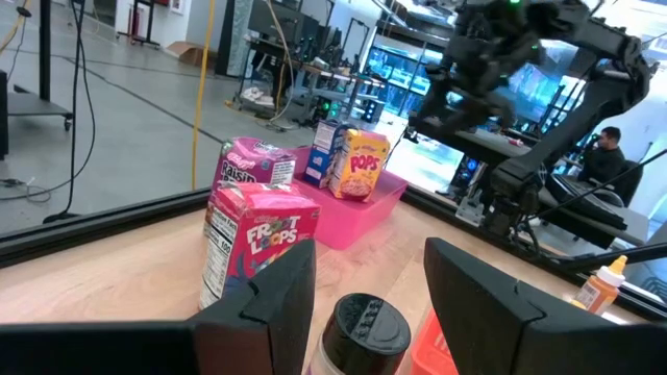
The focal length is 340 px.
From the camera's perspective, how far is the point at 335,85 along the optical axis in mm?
4843

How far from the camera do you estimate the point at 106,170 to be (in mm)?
2104

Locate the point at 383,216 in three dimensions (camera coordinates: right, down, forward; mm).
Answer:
(80, 43, 576)

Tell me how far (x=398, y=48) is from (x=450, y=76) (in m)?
4.268

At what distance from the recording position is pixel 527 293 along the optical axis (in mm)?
68

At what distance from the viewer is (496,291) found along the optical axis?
0.069m

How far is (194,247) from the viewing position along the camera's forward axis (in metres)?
0.367

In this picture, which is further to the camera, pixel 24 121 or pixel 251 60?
pixel 251 60

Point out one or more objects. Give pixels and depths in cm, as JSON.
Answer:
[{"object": "dark can", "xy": [359, 328], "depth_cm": 15.9}, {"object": "pink carton", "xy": [255, 165], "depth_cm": 33.5}]

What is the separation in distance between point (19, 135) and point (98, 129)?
1.673 ft

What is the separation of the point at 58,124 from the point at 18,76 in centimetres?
71.6

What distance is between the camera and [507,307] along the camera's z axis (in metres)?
0.063

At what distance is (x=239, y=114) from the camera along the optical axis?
4377 millimetres

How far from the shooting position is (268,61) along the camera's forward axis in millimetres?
4747

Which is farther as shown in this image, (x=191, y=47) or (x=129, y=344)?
(x=191, y=47)

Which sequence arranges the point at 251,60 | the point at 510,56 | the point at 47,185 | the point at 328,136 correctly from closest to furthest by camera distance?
the point at 510,56
the point at 328,136
the point at 47,185
the point at 251,60

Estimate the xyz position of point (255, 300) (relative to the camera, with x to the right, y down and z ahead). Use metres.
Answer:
(-0.016, 0.021, 0.066)

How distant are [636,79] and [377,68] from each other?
420.4cm
